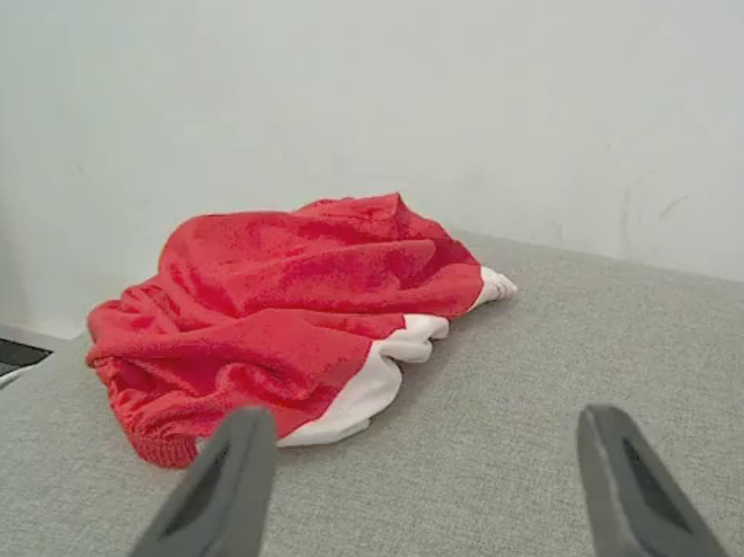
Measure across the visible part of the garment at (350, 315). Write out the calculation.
Physical size ≈ 22.5 cm
Endpoints: (88, 359), (513, 288)
Apparent size = √((513 - 88)² + (359 - 288)²) = 431 px
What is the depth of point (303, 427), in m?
0.324
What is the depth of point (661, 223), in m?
0.683
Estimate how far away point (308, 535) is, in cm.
29.7
